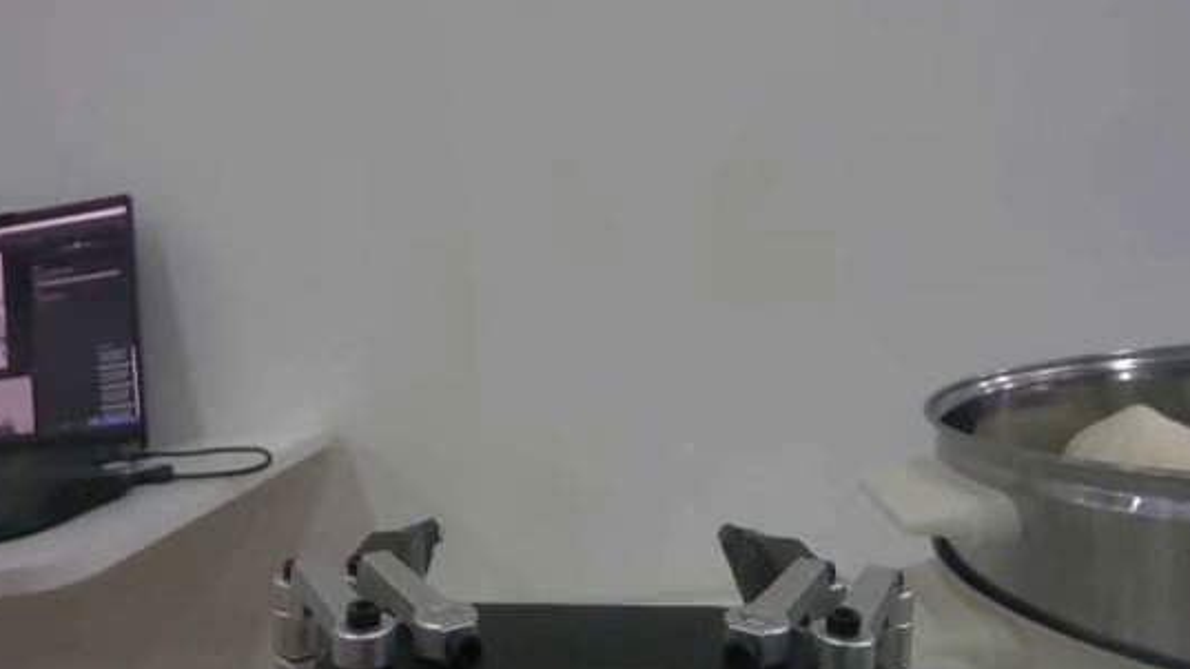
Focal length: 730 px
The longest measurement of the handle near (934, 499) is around 2.5 in.
